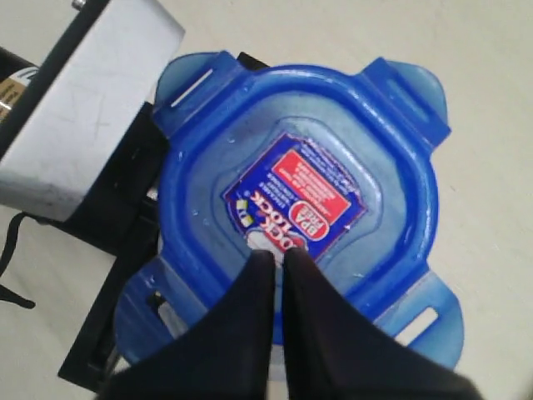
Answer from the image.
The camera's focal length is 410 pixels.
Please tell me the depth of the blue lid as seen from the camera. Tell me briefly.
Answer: 0.14 m.
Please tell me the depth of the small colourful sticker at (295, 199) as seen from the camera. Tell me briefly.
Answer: 0.13 m.
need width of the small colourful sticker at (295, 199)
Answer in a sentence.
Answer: I'd put it at 0.04 m.
